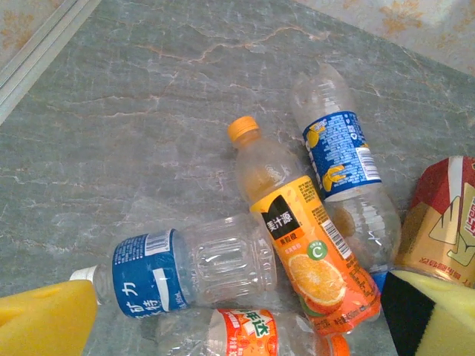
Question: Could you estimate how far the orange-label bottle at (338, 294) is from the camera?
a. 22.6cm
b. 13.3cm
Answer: a

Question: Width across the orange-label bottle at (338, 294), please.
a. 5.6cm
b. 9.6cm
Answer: a

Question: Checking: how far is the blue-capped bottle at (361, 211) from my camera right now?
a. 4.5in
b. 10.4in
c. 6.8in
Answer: b

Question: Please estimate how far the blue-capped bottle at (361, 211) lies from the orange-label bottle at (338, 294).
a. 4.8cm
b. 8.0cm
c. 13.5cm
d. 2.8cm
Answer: b

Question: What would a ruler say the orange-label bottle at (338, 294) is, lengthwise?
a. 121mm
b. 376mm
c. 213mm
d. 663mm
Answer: a

